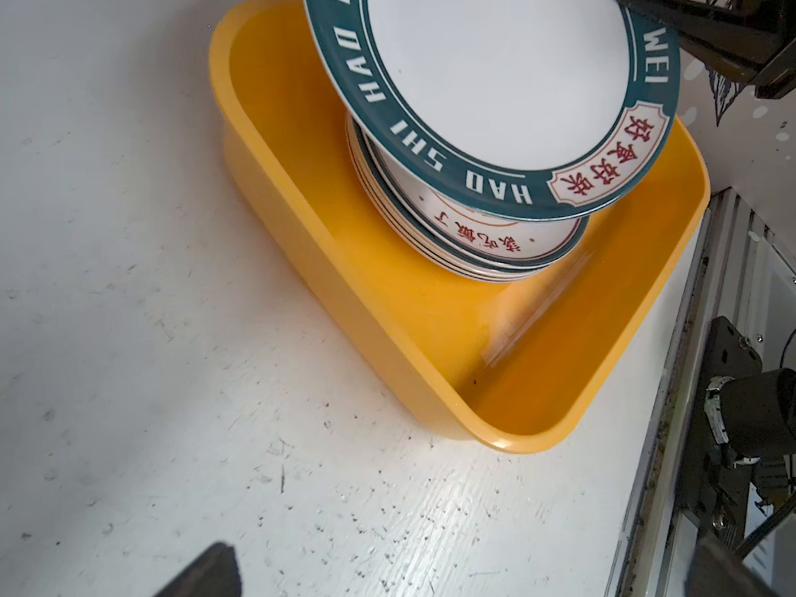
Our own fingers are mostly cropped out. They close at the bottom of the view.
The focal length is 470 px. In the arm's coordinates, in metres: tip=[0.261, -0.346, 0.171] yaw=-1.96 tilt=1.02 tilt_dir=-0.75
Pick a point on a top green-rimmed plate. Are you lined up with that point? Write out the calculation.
Top green-rimmed plate: at (495, 67)
Spot straight below the gripper: (282, 553)
Gap right in the image: about 0.038 m
Gap up in the image: about 0.187 m
Image right, in the arm's axes = (cos(yaw), sin(yaw)) = (cos(-1.96), sin(-1.96)) = (-0.379, -0.925)
Image up, in the arm's axes = (-sin(yaw), cos(yaw)) = (0.925, -0.379)
Move = gap right * image right + gap up * image up = 0.038 * (-0.379, -0.925) + 0.187 * (0.925, -0.379) = (0.159, -0.106) m
Target = tip + move = (0.261, -0.346) + (0.159, -0.106) = (0.420, -0.452) m
Length of the move = sqrt(0.159^2 + (-0.106)^2) = 0.191 m
Lined up (within 0.02 m)? 0.191 >= 0.02, so no
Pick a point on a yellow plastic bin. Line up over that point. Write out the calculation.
Yellow plastic bin: at (495, 357)
Spot straight below the gripper: (282, 553)
Gap right in the image: about 0.120 m
Gap up in the image: about 0.106 m
Image right, in the arm's axes = (cos(yaw), sin(yaw)) = (cos(-1.96), sin(-1.96)) = (-0.379, -0.925)
Image up, in the arm's axes = (-sin(yaw), cos(yaw)) = (0.925, -0.379)
Move = gap right * image right + gap up * image up = 0.120 * (-0.379, -0.925) + 0.106 * (0.925, -0.379) = (0.053, -0.151) m
Target = tip + move = (0.261, -0.346) + (0.053, -0.151) = (0.314, -0.497) m
Length of the move = sqrt(0.053^2 + (-0.151)^2) = 0.160 m
Lined up to begin with (within 0.02 m)? 0.160 >= 0.02, so no
